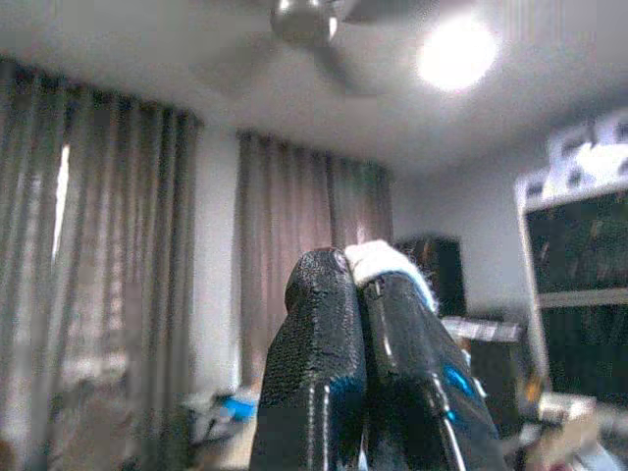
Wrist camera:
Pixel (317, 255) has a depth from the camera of 3 in.
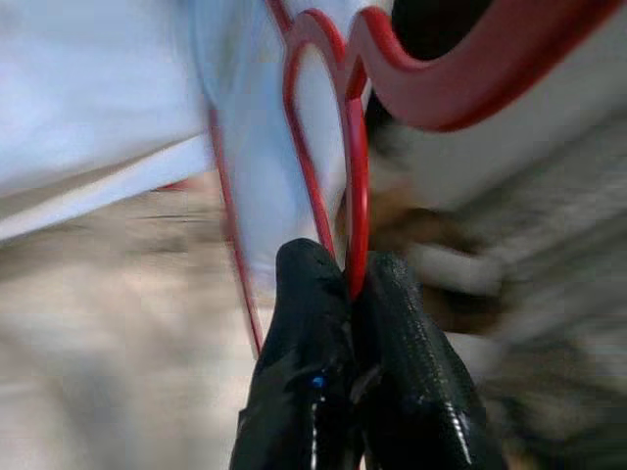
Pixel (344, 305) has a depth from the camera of 3 in.
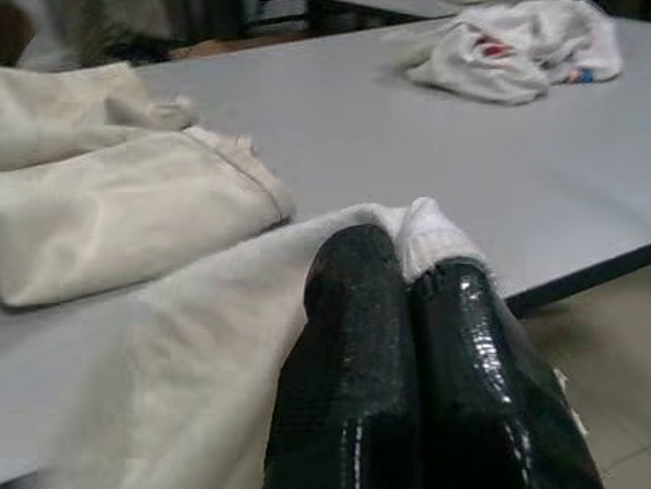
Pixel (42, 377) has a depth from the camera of 11 in.
